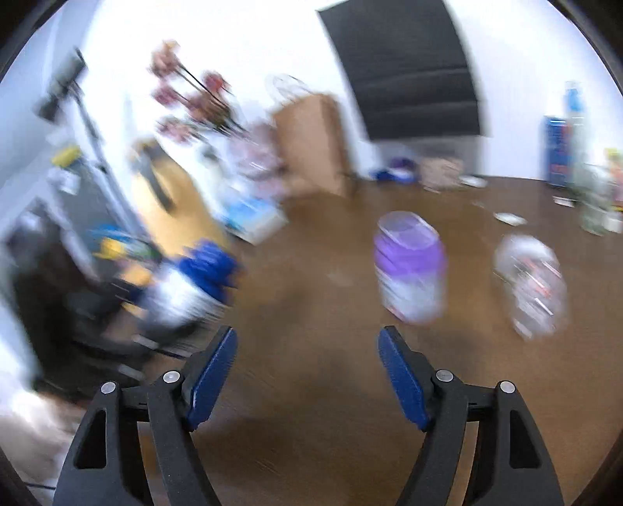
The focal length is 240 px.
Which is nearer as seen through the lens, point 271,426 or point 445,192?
point 271,426

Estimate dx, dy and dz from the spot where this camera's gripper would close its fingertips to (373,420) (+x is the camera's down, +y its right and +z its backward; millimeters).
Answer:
(97, 56, -40)

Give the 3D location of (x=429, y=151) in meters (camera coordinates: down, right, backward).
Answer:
(-0.249, 0.268, -0.434)

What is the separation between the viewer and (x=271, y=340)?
11.08 inches

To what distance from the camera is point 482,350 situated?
0.575 ft

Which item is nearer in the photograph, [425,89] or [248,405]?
[248,405]

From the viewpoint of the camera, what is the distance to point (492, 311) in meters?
0.200

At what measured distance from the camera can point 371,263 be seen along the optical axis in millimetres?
333

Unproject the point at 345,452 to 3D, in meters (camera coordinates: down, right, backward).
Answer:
(0.156, 0.031, -0.153)

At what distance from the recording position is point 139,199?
36.8 centimetres

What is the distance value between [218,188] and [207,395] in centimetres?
66.1

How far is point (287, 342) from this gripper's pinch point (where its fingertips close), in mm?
155

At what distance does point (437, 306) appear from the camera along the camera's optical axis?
23.3 cm

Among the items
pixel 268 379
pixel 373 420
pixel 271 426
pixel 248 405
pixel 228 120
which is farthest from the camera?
pixel 228 120

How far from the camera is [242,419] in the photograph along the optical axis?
205 millimetres

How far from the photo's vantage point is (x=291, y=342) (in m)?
0.270

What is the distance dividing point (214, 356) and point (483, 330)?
0.796ft

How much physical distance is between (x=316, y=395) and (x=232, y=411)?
9.5cm

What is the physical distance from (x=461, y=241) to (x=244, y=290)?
0.349 metres

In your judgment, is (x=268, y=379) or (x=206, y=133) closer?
(x=268, y=379)

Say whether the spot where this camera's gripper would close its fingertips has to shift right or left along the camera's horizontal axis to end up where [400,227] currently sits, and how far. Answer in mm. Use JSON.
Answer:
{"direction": "right", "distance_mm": 83}

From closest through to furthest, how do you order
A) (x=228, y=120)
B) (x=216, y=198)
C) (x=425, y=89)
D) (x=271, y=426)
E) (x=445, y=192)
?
(x=271, y=426), (x=425, y=89), (x=445, y=192), (x=228, y=120), (x=216, y=198)

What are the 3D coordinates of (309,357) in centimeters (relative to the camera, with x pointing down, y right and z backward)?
(10.0, 0.2, -24.5)

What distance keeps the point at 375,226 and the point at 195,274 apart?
0.319 m

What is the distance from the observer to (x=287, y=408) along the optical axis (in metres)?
0.204

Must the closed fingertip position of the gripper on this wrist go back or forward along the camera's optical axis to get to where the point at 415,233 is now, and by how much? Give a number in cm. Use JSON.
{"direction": "forward", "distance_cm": 6.5}

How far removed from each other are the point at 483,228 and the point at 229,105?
64.1 cm
